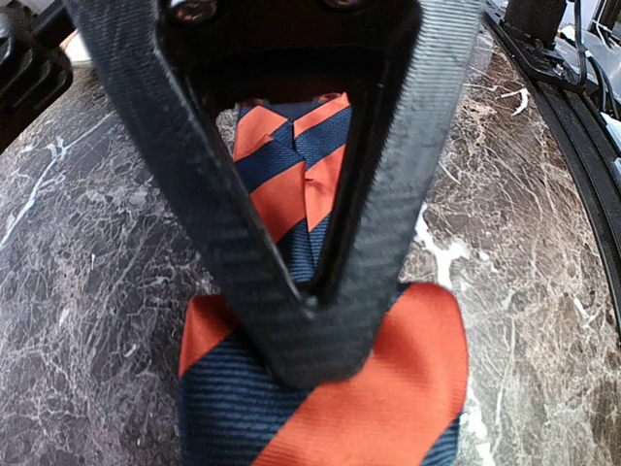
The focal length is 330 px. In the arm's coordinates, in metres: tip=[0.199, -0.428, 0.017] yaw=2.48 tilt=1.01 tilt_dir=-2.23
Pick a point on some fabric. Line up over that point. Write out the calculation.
Fabric: at (393, 415)
Going straight down, the gripper lands at: (310, 410)
Gap right in the image ≈ 0.014 m
Gap up in the image ≈ -0.005 m
Image right, in the arm's axes = (cos(yaw), sin(yaw)) = (cos(2.48), sin(2.48)) = (-0.789, 0.614)
Image up, in the arm's axes = (-sin(yaw), cos(yaw)) = (-0.614, -0.789)
Move = gap right × image right + gap up × image up = 0.014 × (-0.789, 0.614) + (-0.005) × (-0.614, -0.789) = (-0.008, 0.013) m
Target = tip + move = (0.199, -0.428) + (-0.008, 0.013) = (0.191, -0.415) m
Distance to move = √((-0.008)² + 0.013²) = 0.015 m
Lined up before moving (within 0.02 m)? 0.015 < 0.02, so yes
